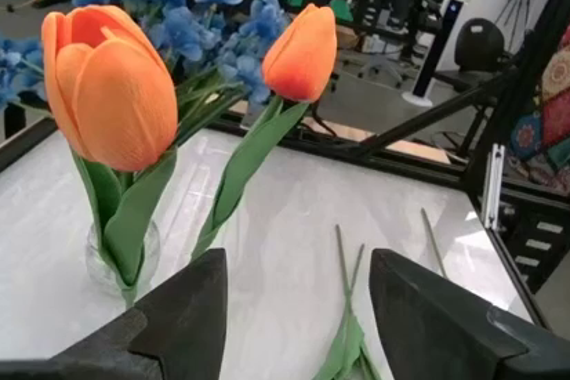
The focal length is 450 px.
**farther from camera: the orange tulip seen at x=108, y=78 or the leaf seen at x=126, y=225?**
The leaf is further away.

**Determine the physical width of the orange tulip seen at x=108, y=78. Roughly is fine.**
Approximately 3 cm.

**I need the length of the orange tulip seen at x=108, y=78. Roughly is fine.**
4 cm, roughly.

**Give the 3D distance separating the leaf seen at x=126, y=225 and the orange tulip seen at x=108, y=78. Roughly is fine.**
7 cm

